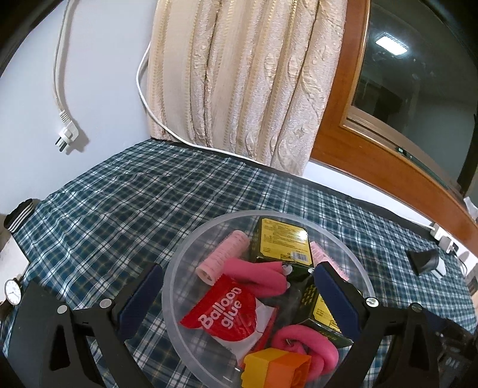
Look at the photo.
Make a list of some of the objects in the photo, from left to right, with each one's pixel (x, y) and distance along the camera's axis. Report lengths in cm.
- clear plastic bowl: [212, 363], 11.3 cm
- red balloon glue packet: [228, 312], 13.3 cm
- pink hair curler: [237, 242], 20.0 cm
- pink hair curler: [268, 279], 15.2 cm
- yellow and black box: [272, 240], 19.3 cm
- yellow and black box: [312, 312], 12.9 cm
- pink hair curler: [319, 255], 20.5 cm
- pink hair curler: [324, 355], 10.3 cm

